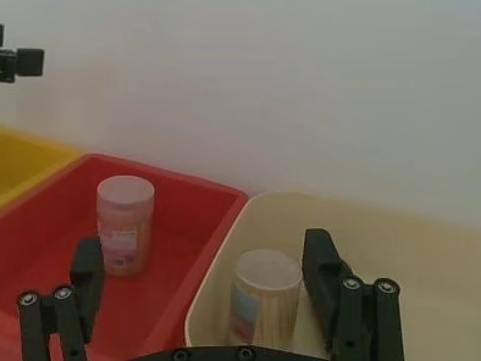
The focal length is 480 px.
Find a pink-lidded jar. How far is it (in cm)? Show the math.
Pixel: (126, 196)
Opposite edges: (125, 176), (125, 275)
Apparent span = 275 - 176 = 99 px
Actual span ≈ 9.0 cm
Depth = focal length · actual span / apparent span = 480 · 9.0 / 99 = 43.6 cm
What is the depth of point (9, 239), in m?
0.407
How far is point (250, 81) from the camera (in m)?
0.467
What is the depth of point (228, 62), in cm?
46.9
